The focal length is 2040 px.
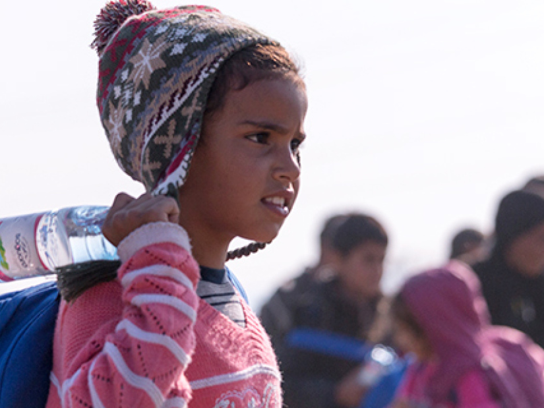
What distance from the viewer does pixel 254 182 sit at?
396cm

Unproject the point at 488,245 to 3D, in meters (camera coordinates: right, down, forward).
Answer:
(1.18, 0.23, 11.09)

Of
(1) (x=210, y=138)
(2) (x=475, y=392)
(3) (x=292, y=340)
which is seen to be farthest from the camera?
(3) (x=292, y=340)

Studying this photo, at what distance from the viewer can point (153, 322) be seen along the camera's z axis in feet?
11.3

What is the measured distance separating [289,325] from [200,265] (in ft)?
21.6

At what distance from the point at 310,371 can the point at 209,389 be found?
22.9ft

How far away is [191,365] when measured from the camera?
3.82 metres

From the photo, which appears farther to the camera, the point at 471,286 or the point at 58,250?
the point at 471,286

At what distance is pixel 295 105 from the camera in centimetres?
411

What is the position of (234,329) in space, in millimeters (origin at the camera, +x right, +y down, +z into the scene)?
(-74, 247, 4020)

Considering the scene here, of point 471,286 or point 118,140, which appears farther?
point 471,286

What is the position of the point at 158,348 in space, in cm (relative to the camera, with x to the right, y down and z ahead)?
(-19, 24, 342)

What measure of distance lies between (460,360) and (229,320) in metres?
4.76

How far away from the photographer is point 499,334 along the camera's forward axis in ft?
30.8

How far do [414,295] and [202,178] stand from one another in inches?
214

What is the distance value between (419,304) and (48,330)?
17.6 feet

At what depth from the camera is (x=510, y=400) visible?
8.40 metres

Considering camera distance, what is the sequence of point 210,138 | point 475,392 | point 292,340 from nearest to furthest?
point 210,138
point 475,392
point 292,340

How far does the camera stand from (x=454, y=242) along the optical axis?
48.2 ft

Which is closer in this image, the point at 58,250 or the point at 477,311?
the point at 58,250

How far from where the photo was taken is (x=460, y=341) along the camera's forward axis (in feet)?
28.9

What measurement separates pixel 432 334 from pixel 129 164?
5.03 m

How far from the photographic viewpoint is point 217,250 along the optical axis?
417 centimetres
